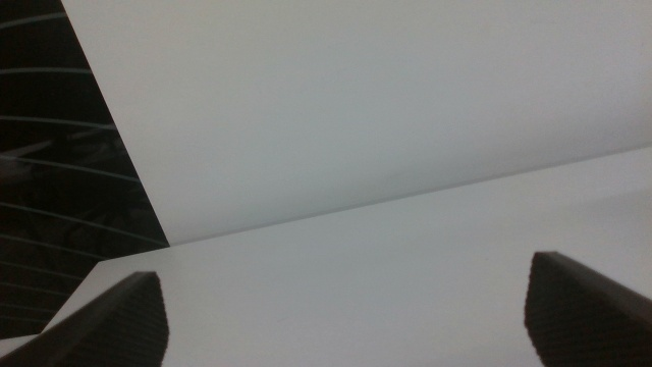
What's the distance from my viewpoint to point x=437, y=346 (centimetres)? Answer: 36.0
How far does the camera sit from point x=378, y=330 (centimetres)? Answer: 39.0
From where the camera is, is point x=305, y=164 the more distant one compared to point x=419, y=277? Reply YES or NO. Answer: YES.
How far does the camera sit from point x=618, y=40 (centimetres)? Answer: 56.9
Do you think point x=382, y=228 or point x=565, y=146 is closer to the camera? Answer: point x=382, y=228
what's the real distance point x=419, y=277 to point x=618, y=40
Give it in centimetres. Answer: 40.0
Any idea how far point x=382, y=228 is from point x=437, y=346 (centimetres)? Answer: 19.4
